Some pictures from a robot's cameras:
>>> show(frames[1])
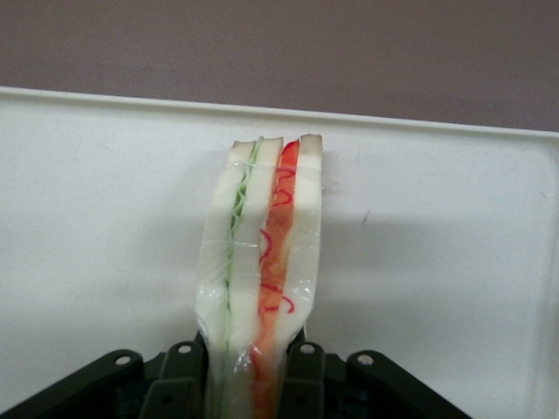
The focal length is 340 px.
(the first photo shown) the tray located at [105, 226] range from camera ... 0.20m
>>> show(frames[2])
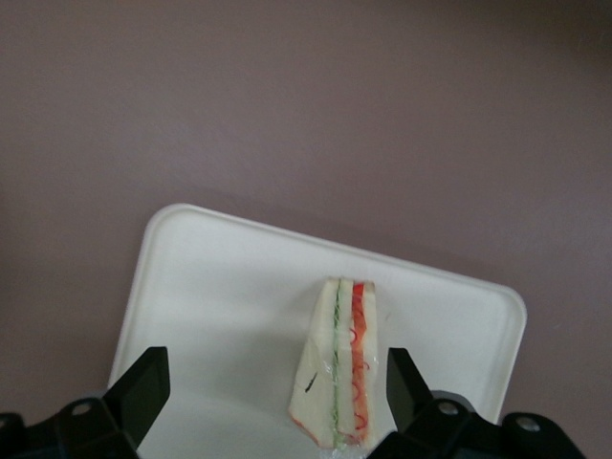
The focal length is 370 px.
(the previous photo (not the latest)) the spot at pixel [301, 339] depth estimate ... 0.13m
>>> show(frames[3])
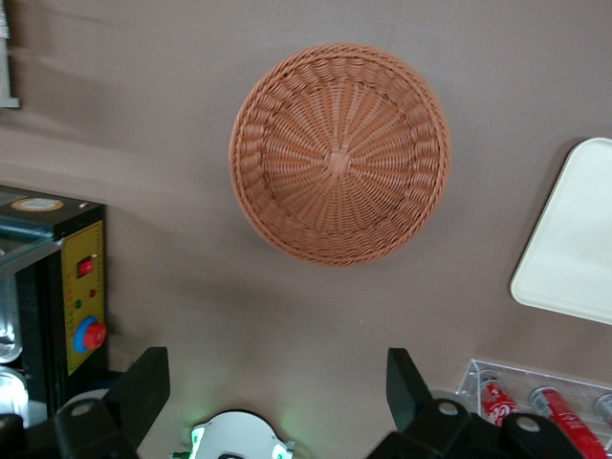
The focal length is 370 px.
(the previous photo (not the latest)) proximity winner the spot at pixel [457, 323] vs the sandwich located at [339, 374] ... the sandwich located at [339, 374]
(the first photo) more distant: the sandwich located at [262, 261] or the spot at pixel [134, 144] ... the spot at pixel [134, 144]
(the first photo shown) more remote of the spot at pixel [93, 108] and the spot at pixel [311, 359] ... the spot at pixel [93, 108]
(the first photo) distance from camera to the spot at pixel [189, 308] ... 0.20m
